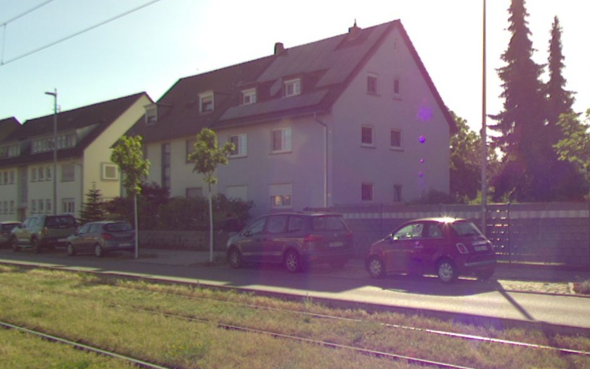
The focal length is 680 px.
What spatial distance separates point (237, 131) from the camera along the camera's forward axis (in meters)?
38.6

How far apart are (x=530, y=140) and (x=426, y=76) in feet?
28.6

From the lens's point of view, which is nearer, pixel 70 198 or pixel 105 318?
pixel 105 318

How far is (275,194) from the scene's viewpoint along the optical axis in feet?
120

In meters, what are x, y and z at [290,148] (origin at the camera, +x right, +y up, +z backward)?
(-0.15, 1.81, -35.58)

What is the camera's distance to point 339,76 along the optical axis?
34.9m

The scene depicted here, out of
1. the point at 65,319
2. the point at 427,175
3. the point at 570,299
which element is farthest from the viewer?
the point at 427,175

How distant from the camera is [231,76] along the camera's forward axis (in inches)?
1858

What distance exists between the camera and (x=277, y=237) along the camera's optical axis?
19.9 meters

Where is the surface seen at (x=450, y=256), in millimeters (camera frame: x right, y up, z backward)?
(3522, -1606, -14977)

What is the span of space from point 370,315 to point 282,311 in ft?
5.56

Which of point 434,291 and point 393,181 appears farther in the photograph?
point 393,181

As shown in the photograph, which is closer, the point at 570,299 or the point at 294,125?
the point at 570,299

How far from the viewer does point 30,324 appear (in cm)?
1076

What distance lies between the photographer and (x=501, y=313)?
413 inches

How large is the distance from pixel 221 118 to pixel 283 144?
6144mm

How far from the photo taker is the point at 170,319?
11.2 m

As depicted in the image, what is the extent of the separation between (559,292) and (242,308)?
6677mm

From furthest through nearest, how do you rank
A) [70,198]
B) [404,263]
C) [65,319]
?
[70,198] > [404,263] > [65,319]

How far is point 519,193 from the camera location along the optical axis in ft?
106

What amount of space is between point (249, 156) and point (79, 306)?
26259 millimetres

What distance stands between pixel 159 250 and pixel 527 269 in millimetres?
19994

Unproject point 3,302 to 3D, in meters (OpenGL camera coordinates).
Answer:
(-5.35, -2.15, -13.69)
